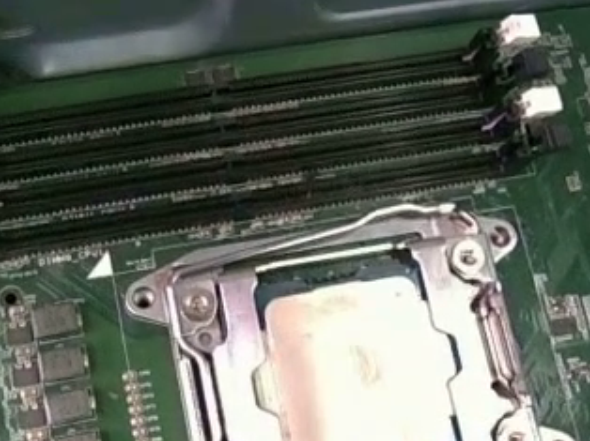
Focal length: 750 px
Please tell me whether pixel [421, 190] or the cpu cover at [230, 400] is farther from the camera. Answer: pixel [421, 190]
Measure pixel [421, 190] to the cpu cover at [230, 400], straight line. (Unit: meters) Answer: 0.075 m
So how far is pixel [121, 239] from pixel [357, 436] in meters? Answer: 0.075 m
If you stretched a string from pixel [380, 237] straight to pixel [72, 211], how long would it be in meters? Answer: 0.079 m
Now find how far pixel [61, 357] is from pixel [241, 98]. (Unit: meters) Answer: 0.081 m
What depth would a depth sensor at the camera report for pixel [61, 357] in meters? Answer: 0.167 m
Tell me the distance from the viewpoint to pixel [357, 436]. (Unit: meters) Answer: 0.173 m
